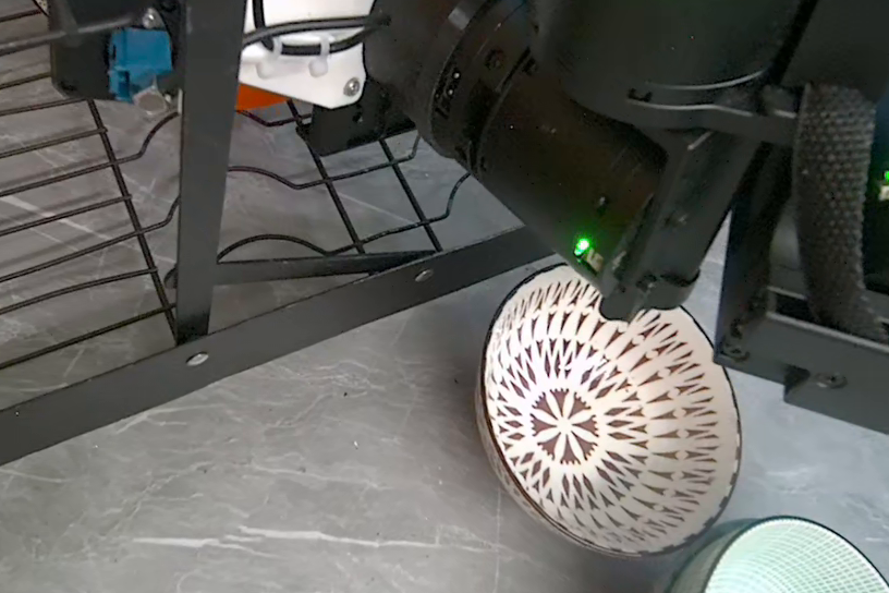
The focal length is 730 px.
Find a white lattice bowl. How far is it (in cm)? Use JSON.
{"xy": [607, 402], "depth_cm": 34.6}
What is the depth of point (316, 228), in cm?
36.4
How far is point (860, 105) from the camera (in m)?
0.144
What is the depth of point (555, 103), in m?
0.186
